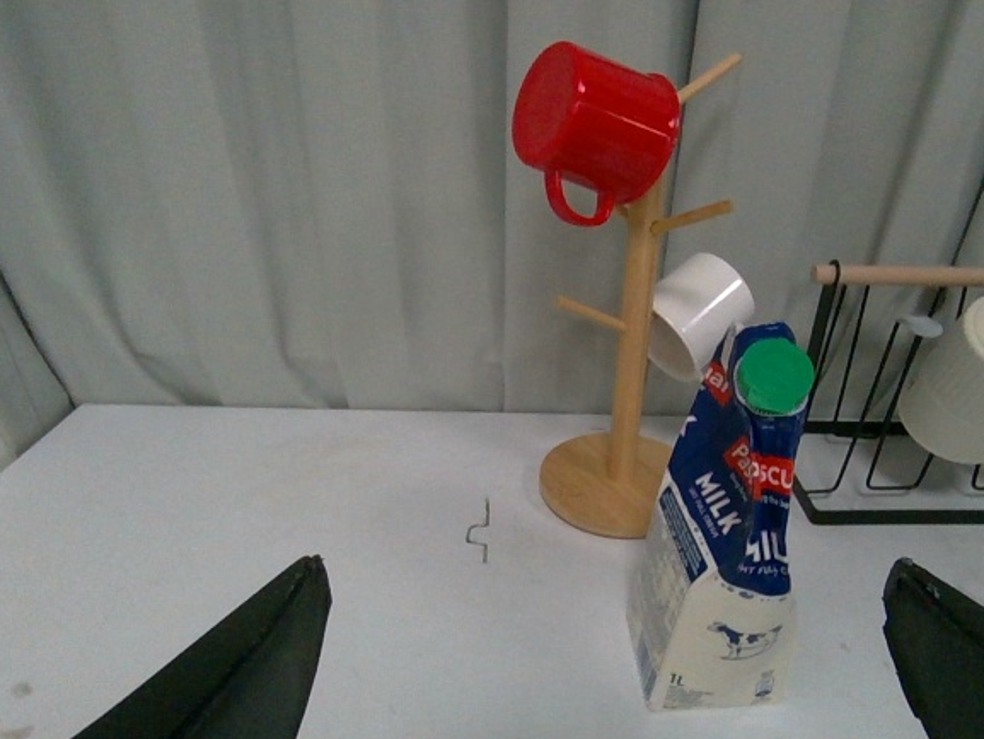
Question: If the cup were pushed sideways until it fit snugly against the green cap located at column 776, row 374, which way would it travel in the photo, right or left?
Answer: right

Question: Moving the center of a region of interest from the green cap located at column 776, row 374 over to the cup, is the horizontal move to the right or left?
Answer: left

